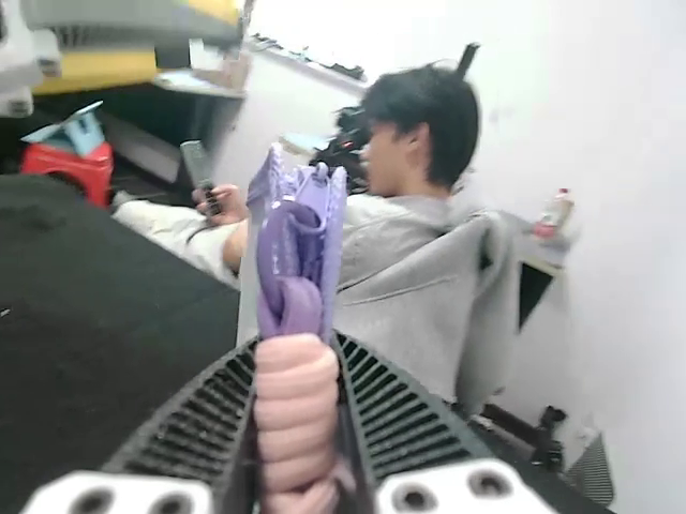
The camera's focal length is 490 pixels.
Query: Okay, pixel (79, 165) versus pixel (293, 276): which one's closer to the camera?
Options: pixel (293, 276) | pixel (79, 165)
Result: pixel (293, 276)
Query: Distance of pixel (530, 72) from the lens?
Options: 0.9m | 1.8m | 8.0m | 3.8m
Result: 1.8m
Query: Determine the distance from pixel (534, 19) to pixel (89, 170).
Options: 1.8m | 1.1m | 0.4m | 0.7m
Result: 1.8m
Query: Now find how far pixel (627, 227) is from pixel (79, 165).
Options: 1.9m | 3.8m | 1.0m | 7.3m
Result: 1.9m
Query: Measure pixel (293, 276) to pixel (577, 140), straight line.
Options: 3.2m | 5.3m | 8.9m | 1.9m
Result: 1.9m
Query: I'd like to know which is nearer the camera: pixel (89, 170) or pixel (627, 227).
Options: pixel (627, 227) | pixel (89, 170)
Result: pixel (627, 227)
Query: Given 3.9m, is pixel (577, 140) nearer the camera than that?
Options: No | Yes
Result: Yes
